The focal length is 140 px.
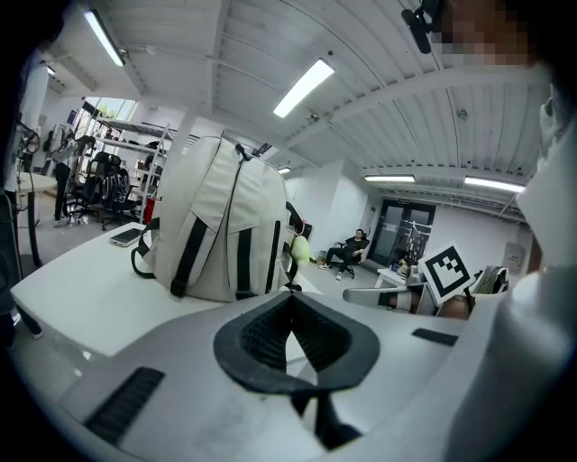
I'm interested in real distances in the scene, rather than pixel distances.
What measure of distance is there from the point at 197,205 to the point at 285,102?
2.06 metres

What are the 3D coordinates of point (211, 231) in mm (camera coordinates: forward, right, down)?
(245, -153, 7)

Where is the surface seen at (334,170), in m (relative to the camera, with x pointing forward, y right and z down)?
(3.349, 1.163, -1.529)

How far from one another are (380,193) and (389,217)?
0.91 metres

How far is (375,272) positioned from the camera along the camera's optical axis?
3.77 meters

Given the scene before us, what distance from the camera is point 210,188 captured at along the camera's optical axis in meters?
0.26

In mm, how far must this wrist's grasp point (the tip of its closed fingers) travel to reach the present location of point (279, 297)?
21

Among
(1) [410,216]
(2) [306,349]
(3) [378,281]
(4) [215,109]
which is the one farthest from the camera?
(1) [410,216]

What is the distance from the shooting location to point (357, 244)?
3.14 meters

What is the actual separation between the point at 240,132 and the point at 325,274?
3.75 metres

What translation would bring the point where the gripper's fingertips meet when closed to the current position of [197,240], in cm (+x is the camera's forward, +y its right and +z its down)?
(12.0, -18.3, -2.9)

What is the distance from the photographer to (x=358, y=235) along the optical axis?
3249 millimetres

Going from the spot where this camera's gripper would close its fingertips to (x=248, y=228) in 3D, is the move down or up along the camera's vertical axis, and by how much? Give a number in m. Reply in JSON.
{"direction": "up", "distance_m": 0.052}

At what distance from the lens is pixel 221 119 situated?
2.38 m

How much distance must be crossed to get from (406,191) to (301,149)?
11.475ft

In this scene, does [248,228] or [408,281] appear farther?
[248,228]

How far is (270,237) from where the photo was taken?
319mm

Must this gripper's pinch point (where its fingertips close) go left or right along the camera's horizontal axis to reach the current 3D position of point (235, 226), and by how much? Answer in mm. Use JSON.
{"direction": "left", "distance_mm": 120}

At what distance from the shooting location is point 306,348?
85 millimetres

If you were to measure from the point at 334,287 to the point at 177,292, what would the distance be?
253.3 centimetres

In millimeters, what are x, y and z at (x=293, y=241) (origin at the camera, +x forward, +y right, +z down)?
(397, 10, 40)

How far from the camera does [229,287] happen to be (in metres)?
0.27

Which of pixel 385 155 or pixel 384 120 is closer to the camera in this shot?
pixel 384 120

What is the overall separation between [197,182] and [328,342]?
32.8 cm

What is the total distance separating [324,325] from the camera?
0.07 meters

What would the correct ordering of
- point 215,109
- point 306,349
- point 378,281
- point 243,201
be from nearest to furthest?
point 306,349 < point 243,201 < point 378,281 < point 215,109

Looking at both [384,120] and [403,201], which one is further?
[403,201]
